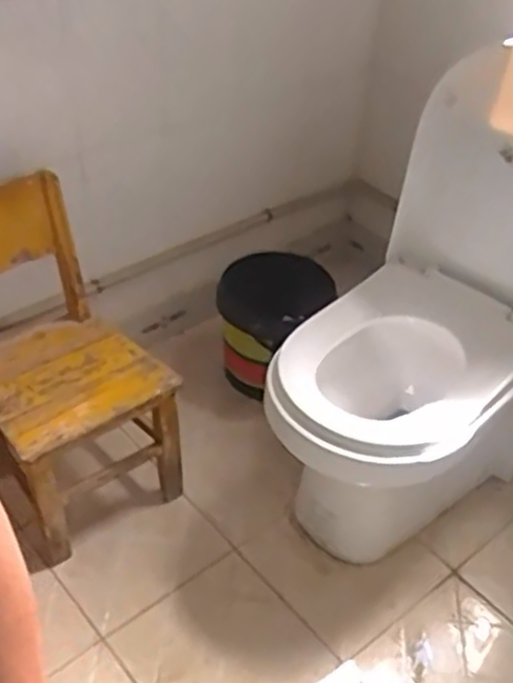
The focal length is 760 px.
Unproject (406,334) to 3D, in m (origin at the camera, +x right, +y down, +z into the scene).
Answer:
(0.287, -0.013, 1.463)

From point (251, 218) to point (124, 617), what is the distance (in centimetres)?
98.5

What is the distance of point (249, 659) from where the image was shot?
4.185 ft

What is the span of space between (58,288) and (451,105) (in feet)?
2.608

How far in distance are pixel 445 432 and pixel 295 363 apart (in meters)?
0.260

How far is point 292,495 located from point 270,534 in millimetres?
93

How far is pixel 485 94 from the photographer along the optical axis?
4.101ft

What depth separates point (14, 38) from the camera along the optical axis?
1.257 meters

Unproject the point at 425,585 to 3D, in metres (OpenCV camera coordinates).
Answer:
(0.314, 0.456, 1.394)

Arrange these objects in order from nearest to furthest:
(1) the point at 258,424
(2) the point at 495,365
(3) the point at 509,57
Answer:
(3) the point at 509,57 < (2) the point at 495,365 < (1) the point at 258,424

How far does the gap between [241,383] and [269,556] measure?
0.433m

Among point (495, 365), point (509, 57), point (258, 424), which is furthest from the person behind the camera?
point (258, 424)

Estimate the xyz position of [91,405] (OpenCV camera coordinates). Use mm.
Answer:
(-283, 110, 1289)

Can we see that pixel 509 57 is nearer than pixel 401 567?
Yes

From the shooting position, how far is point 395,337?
1.495 m

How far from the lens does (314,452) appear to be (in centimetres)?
117.5

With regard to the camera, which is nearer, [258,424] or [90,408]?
[90,408]

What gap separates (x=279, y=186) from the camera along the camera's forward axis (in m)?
1.875

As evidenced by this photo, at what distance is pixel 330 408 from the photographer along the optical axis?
3.833 feet

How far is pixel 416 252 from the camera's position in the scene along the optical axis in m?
1.472

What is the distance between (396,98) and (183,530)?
3.575 ft

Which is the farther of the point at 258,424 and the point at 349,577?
the point at 258,424

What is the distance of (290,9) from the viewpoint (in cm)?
170.9
